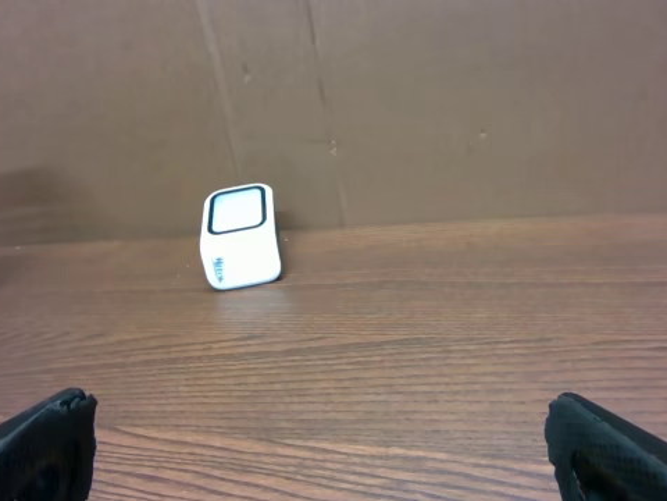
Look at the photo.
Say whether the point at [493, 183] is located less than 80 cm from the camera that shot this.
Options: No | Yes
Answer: Yes
